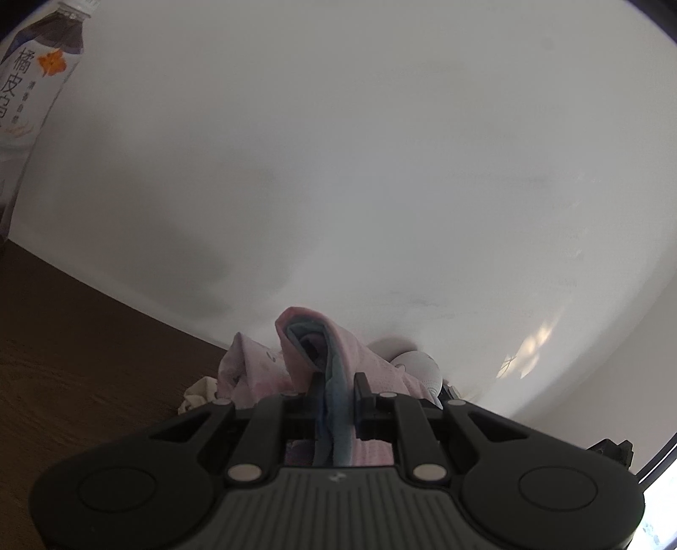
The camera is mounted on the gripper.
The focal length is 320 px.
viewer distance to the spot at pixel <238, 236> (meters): 0.257
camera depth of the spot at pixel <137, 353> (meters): 0.226
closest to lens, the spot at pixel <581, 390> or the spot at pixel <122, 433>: spot at pixel <122, 433>
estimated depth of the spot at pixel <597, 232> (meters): 0.432
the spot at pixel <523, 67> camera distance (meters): 0.211
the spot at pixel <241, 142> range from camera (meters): 0.206
